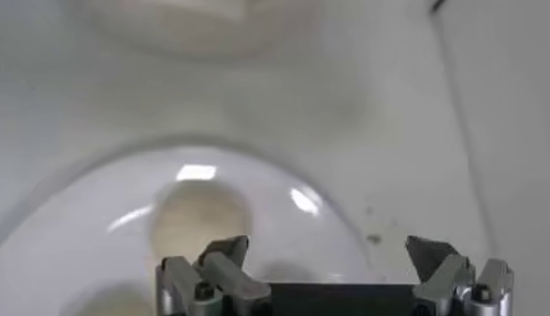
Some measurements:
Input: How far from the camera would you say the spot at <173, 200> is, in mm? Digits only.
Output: 355
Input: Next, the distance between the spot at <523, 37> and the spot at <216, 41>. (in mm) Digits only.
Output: 334
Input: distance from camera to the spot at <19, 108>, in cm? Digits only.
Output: 35.3
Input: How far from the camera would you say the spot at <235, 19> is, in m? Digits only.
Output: 0.419
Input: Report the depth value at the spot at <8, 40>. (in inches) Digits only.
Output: 14.4
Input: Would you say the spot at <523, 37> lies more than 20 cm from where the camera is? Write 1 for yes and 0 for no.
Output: 1
